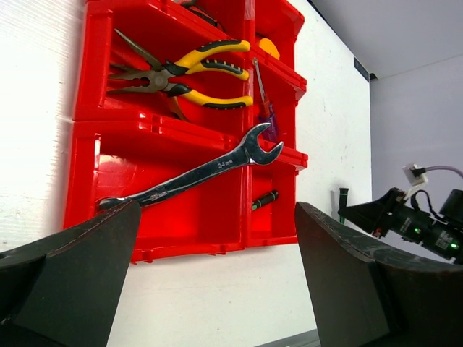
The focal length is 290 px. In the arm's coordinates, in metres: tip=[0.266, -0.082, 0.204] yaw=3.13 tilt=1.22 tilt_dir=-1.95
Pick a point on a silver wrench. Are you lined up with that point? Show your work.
Silver wrench: pixel (248, 153)
Where the gripper would land if lowered straight down: (86, 217)
Offset right in the image ≈ 0.133 m
Offset up in the image ≈ 0.073 m
Image right, in the arm's axes = (cos(yaw), sin(yaw)) = (cos(3.13), sin(3.13)) = (-1.000, 0.012)
Image up, in the arm's axes = (-sin(yaw), cos(yaw)) = (-0.012, -1.000)
Move = offset right * image right + offset up * image up = 0.133 * (-1.000, 0.012) + 0.073 * (-0.012, -1.000) = (-0.134, -0.071) m
Target = tip + move = (0.266, -0.082) + (-0.134, -0.071) = (0.132, -0.153) m
Distance to move = sqrt((-0.134)^2 + (-0.071)^2) = 0.152 m
Lined up (within 0.02 m)? 0.152 >= 0.02, so no
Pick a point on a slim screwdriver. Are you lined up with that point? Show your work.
Slim screwdriver: pixel (265, 106)
Where the gripper would land if lowered straight down: (86, 217)
Offset right in the image ≈ 0.198 m
Offset up in the image ≈ 0.157 m
Image right, in the arm's axes = (cos(yaw), sin(yaw)) = (cos(3.13), sin(3.13)) = (-1.000, 0.012)
Image up, in the arm's axes = (-sin(yaw), cos(yaw)) = (-0.012, -1.000)
Move = offset right * image right + offset up * image up = 0.198 * (-1.000, 0.012) + 0.157 * (-0.012, -1.000) = (-0.200, -0.155) m
Target = tip + move = (0.266, -0.082) + (-0.200, -0.155) = (0.066, -0.237) m
Distance to move = sqrt((-0.200)^2 + (-0.155)^2) = 0.253 m
Lined up (within 0.02 m)? 0.253 >= 0.02, so no
